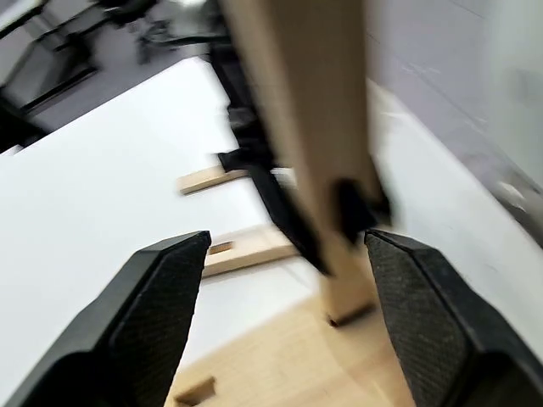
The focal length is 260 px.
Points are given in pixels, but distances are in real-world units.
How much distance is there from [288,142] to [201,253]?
5.2 centimetres

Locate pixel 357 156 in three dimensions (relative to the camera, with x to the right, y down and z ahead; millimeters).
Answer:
(30, -25, 100)

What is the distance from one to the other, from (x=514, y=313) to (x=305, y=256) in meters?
0.158

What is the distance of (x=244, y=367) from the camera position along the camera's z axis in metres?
0.190

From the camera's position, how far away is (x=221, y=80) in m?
0.141

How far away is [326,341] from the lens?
0.601 ft

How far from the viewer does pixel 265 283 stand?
22.0 centimetres

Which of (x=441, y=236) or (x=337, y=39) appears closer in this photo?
(x=337, y=39)

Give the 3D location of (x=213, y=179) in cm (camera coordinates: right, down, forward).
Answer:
(-8.6, -5.2, 32.9)

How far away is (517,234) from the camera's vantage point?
0.197 m

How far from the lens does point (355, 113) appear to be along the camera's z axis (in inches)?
3.45

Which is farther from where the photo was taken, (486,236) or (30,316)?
(30,316)

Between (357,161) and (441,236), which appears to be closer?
(357,161)

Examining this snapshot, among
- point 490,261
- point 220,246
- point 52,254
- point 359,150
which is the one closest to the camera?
point 359,150

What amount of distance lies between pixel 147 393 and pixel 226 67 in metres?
0.143

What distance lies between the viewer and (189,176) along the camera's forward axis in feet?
1.125

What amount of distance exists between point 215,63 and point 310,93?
0.088m

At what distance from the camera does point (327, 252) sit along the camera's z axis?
0.435ft

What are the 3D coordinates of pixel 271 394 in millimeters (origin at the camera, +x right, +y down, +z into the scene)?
(-6, 120, 177)

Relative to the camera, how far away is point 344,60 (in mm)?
74

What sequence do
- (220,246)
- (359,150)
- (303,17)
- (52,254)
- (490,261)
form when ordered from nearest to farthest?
(303,17)
(359,150)
(490,261)
(220,246)
(52,254)

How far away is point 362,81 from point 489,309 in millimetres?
70
